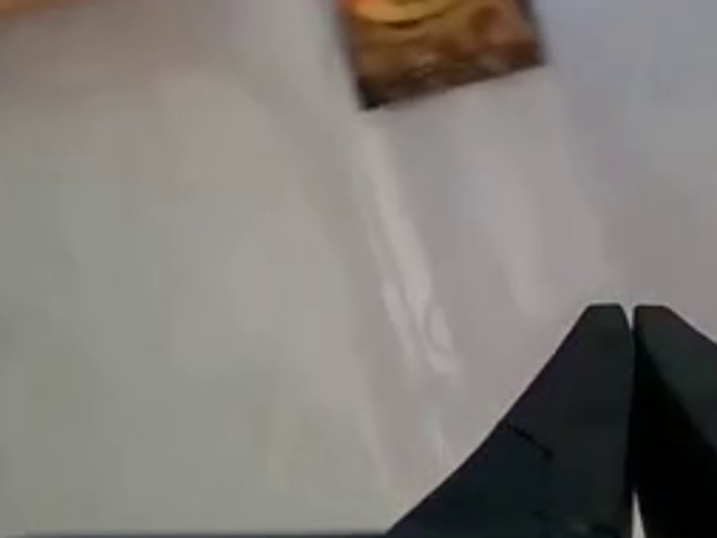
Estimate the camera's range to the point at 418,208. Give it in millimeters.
373 millimeters.
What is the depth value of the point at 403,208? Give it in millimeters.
375 millimeters.
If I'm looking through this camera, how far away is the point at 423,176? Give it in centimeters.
37 centimeters.
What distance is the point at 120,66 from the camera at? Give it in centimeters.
41 centimeters.
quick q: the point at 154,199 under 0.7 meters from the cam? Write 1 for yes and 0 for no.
1
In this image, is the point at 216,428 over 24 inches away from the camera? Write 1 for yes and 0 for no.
0
